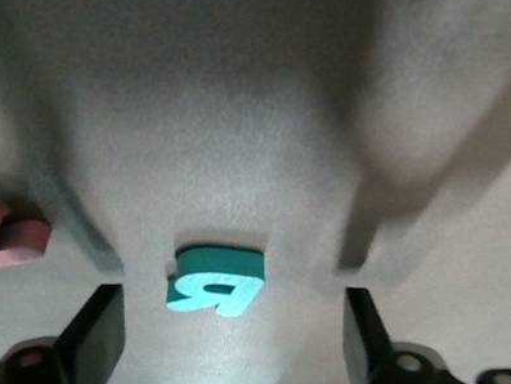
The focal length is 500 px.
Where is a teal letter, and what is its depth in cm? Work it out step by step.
Location: (223, 278)
Endpoints: (175, 276), (262, 285)
Size in pixels = √((262 − 175)² + (285 − 276)²) = 87 px
Physical size ≈ 2.5 cm
Depth = focal length × physical size ÷ size in pixels = 500 × 2.5 ÷ 87 = 14.4 cm
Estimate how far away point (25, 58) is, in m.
0.085
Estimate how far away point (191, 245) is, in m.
0.141
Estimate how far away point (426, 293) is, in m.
0.170
